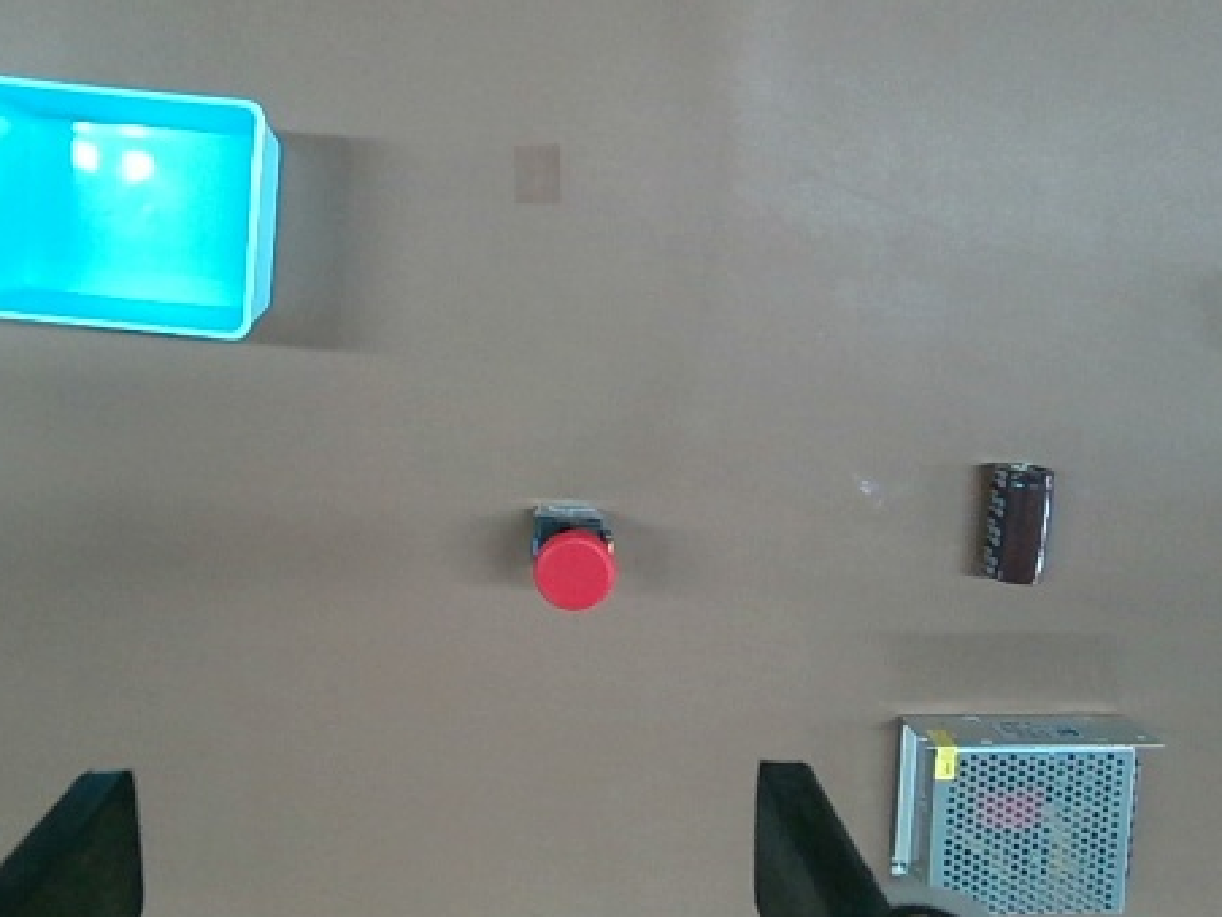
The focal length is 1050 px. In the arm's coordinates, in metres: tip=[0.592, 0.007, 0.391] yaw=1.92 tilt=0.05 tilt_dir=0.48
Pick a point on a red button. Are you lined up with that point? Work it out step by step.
Red button: at (571, 563)
Where the gripper would land: (495, 407)
Gap right in the image: about 0.036 m
Gap up in the image: about -0.064 m
Image right, in the arm's axes = (cos(yaw), sin(yaw)) = (cos(1.92), sin(1.92)) = (-0.342, 0.940)
Image up, in the arm's axes = (-sin(yaw), cos(yaw)) = (-0.940, -0.342)
Move = gap right * image right + gap up * image up = 0.036 * (-0.342, 0.940) + (-0.064) * (-0.940, -0.342) = (0.048, 0.056) m
Goal = tip + move = (0.592, 0.007) + (0.048, 0.056) = (0.640, 0.063) m
Length of the move = sqrt(0.048^2 + 0.056^2) = 0.074 m
Lined up (within 0.02 m)? 0.074 >= 0.02, so no
